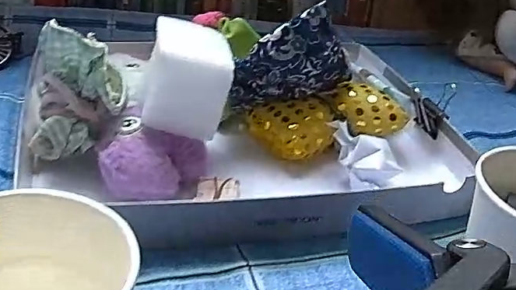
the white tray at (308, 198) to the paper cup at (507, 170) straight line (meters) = 0.110
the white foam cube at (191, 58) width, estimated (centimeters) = 5.1
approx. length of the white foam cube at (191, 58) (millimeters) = 74
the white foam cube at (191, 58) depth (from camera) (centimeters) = 34.4
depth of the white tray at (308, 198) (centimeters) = 31.0
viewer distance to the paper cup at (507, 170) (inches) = 10.1
